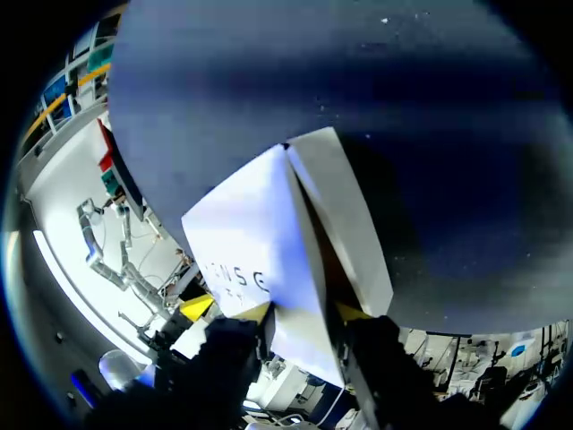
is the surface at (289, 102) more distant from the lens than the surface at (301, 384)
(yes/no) No
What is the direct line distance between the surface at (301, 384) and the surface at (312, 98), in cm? 518.8cm
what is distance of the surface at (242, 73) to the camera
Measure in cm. 8.3cm
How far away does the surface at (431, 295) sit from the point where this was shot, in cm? 12.7cm
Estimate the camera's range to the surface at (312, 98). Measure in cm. 8.0cm
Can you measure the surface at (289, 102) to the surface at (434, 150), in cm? 8.0cm
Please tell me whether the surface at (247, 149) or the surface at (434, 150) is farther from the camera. The surface at (247, 149)
